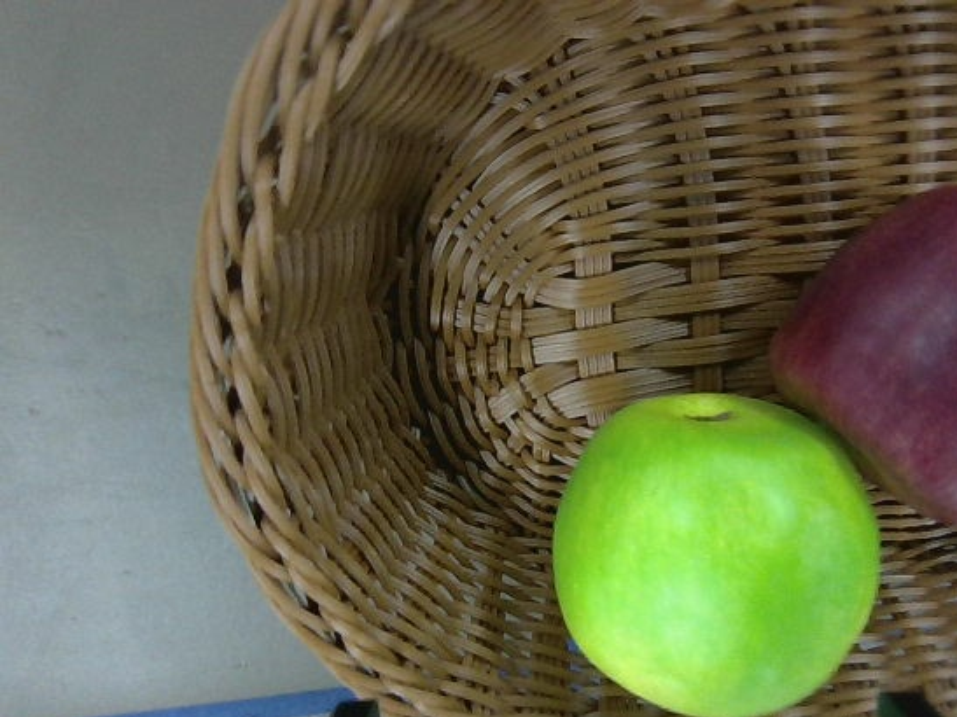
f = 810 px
Q1. Trimming the picture strip by strip from its bottom, does the red apple at (954, 350) survive longer than the green apple at (719, 556)?
1) no
2) yes
A1. 2)

Q2. Looking from the bottom of the picture upward, is the red apple at (954, 350) seen earlier than the green apple at (719, 556)?
1) no
2) yes
A2. 1)

Q3. Suppose the green apple at (719, 556) leans over sideways onto the red apple at (954, 350). Which side of the green apple at (719, 556) should be propped, right or left, camera's view?
1) right
2) left
A3. 1)

Q4. To push the red apple at (954, 350) off the farther of the photo's left and right edges, which side of it do I poke, right or left?
1) right
2) left
A4. 1)

